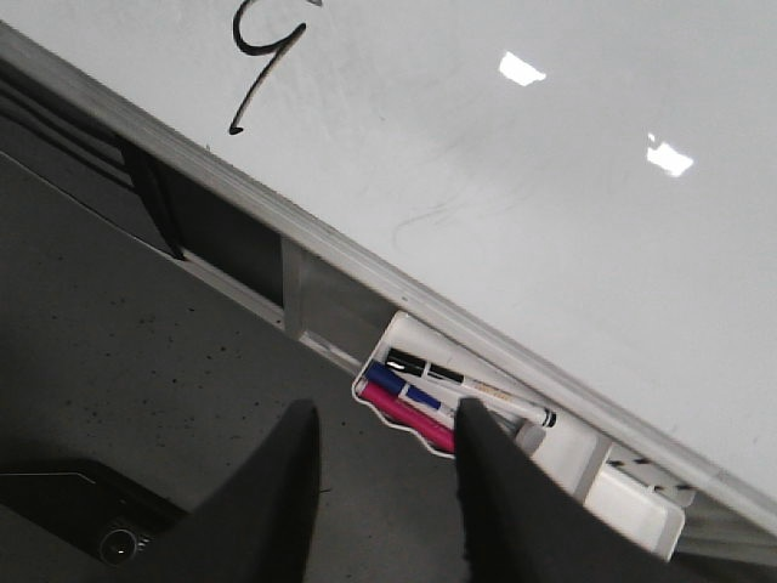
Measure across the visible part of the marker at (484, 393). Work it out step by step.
Actual size ≈ 14.4 cm
Endpoints: (388, 356), (555, 421)
Apparent size = sqrt((555 - 388)^2 + (421 - 356)^2) = 179 px
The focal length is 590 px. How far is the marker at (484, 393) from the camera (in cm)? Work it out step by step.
Distance = focal length * actual size / apparent size = 590 * 14.4 / 179 = 47.5 cm
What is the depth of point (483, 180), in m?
0.300
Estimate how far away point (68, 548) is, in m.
0.807
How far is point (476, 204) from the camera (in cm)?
30.6
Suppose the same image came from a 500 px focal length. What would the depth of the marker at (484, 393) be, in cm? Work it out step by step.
Distance = focal length * actual size / apparent size = 500 * 14.4 / 179 = 40.2 cm
